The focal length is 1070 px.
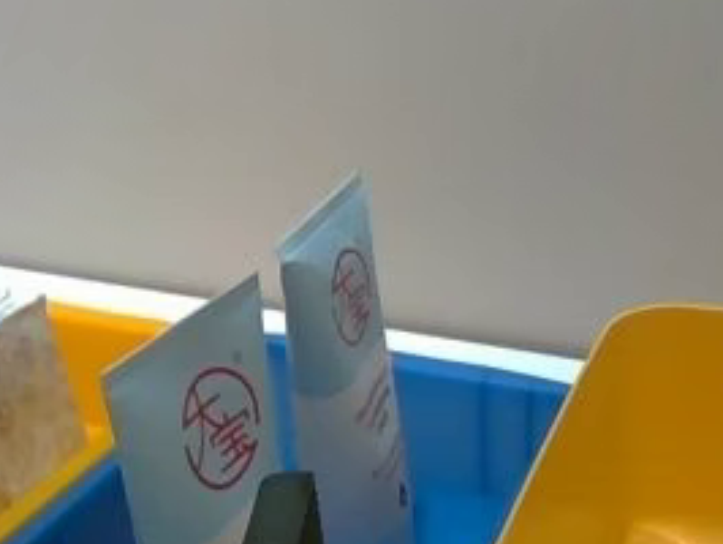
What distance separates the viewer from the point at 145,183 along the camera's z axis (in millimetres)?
746

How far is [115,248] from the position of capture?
0.782 m

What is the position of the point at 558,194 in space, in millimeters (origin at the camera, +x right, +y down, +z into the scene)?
(115, -45, 621)

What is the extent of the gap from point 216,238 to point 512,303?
209mm

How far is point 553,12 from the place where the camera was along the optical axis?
0.578 meters

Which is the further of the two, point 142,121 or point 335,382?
point 142,121

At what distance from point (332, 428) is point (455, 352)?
0.269m

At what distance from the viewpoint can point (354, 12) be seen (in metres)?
0.628

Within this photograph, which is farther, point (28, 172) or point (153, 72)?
point (28, 172)

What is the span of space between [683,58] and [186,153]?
0.327 meters

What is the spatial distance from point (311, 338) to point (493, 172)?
269 mm

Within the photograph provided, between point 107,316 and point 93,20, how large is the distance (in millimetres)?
222

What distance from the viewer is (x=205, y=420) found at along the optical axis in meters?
0.328

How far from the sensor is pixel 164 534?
12.66 inches

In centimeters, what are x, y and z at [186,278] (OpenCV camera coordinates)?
(-11.9, 0.6, 76.8)

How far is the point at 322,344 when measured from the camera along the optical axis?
1.305 ft

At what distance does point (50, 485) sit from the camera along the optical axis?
44.4 centimetres

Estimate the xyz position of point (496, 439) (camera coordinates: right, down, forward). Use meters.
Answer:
(0.065, 0.080, 0.505)

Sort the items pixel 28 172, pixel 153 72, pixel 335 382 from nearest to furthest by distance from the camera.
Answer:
pixel 335 382 → pixel 153 72 → pixel 28 172

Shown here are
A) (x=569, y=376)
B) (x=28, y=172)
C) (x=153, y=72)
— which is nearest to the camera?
(x=569, y=376)

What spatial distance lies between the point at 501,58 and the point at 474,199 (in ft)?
0.288

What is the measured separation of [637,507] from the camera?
1.522 ft
